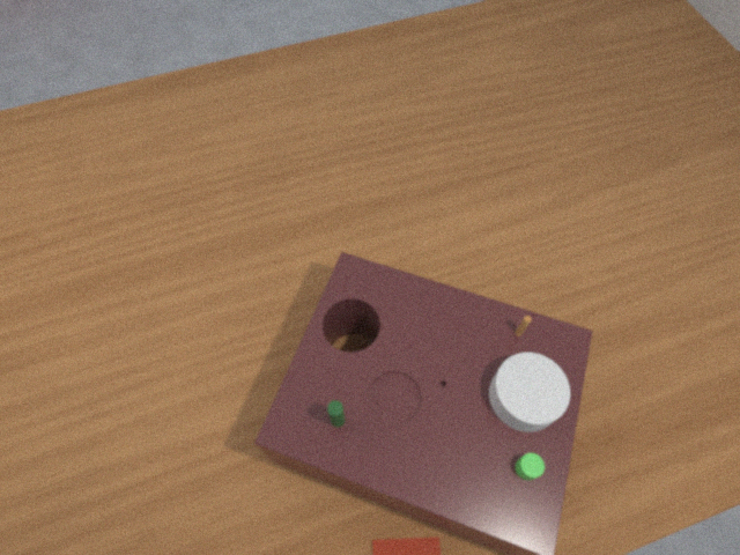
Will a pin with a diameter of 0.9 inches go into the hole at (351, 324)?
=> yes
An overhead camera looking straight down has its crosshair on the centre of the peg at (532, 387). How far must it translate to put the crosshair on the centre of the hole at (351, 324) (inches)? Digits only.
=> 5.7
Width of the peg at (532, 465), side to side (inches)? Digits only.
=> 0.6
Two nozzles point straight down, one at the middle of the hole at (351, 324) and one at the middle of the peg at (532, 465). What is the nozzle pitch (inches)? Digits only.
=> 6.6
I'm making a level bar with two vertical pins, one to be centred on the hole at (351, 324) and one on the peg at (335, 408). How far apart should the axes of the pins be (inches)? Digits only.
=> 3.0
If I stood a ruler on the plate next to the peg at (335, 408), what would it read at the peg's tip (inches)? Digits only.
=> 1.4
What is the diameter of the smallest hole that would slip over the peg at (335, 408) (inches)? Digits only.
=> 0.4
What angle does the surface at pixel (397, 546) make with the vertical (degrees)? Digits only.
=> 90
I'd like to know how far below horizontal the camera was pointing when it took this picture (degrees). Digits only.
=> 61
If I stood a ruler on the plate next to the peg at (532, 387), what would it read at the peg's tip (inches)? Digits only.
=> 1.0
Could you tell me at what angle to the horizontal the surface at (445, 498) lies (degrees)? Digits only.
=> 0
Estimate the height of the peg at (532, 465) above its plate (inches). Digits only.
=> 0.6
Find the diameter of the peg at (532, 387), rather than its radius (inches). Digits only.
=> 2.1
